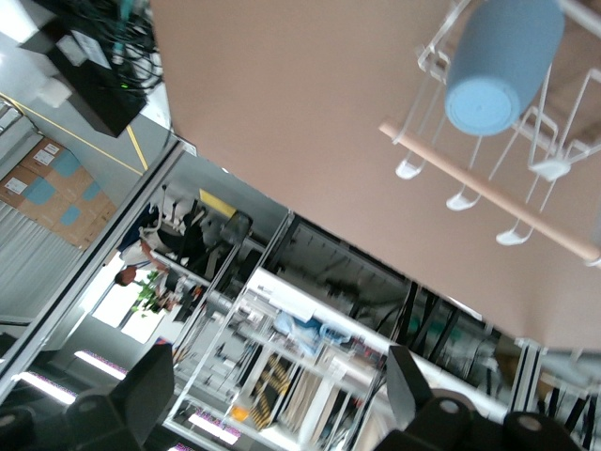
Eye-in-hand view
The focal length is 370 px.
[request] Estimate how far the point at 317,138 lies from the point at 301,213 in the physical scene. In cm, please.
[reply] About 35.2 centimetres
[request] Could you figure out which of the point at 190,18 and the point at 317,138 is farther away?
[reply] The point at 317,138
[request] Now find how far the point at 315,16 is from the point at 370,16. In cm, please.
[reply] About 7.4 centimetres
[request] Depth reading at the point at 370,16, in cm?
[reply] About 42.3 centimetres
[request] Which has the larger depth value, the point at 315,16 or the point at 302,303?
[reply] The point at 302,303
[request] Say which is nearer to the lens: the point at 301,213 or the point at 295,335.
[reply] The point at 301,213
